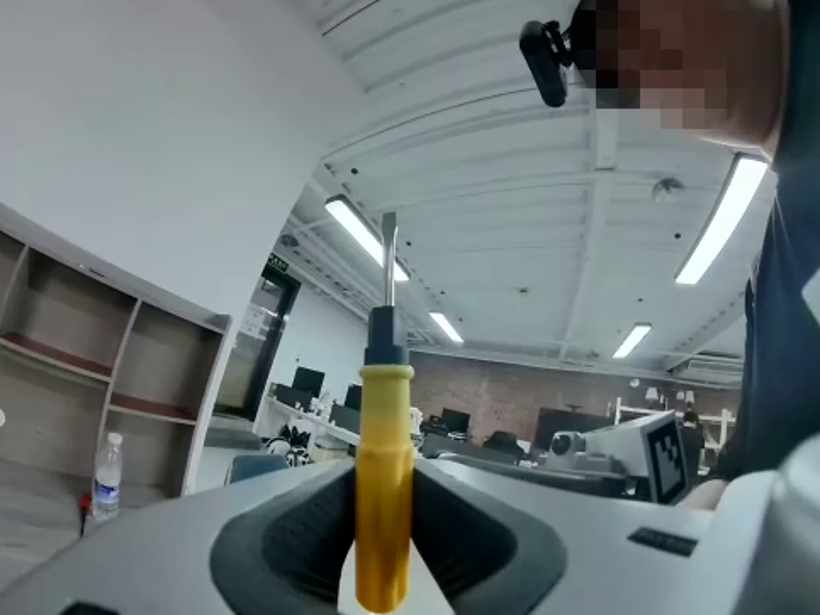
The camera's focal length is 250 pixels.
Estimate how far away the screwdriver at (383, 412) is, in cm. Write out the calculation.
True size ≈ 1.8 cm
Edge pixels: (362, 412), (408, 412)
Size in the image = 408 - 362 = 46 px
Depth = focal length * true size / size in the image = 250 * 1.8 / 46 = 9.8 cm
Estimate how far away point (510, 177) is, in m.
1.542
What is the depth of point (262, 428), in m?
3.616
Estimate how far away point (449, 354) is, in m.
5.397
